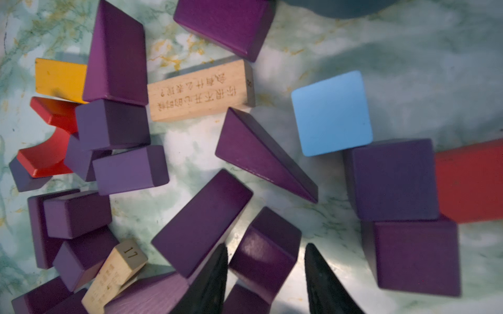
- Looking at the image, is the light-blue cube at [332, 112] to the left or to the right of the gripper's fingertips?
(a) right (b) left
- (a)
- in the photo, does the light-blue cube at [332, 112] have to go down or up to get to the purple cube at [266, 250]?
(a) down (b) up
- (a)
